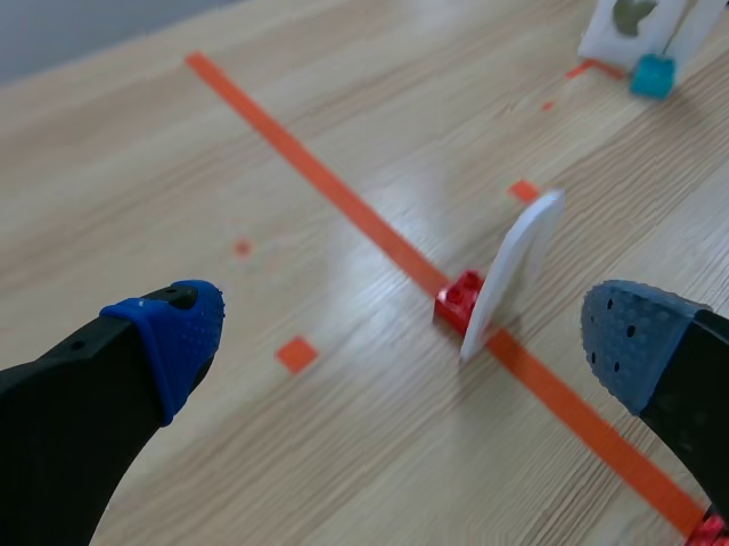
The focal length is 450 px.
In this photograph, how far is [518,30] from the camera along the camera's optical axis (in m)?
0.477

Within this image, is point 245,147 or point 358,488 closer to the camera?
point 358,488

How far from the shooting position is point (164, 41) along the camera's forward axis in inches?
17.61

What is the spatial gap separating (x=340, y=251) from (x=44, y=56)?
1.388 ft

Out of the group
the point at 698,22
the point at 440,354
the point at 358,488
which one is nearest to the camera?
the point at 358,488

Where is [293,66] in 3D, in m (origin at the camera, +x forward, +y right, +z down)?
(0.430, -0.073, -0.208)

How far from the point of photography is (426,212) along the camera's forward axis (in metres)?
0.334

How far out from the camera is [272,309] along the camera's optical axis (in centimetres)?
28.6

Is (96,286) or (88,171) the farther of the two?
(88,171)

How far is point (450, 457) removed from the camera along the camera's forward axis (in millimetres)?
240

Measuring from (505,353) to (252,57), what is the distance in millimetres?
368

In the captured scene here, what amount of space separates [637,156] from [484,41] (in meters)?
0.201

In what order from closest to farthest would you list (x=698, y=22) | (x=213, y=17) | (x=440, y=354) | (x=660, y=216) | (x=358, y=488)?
(x=358, y=488), (x=440, y=354), (x=660, y=216), (x=698, y=22), (x=213, y=17)

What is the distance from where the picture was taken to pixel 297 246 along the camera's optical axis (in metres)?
0.314

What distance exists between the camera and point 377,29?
47.1 centimetres

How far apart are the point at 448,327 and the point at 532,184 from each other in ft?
0.489

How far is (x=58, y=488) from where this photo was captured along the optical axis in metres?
0.067

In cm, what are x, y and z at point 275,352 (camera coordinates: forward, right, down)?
(27.1, -5.7, 4.2)

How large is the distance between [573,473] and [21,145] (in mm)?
465

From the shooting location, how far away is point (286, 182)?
34.7 cm

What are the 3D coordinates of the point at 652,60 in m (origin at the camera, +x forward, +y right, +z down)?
(0.420, 0.268, -0.210)

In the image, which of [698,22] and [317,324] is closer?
[317,324]

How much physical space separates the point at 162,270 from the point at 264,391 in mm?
115
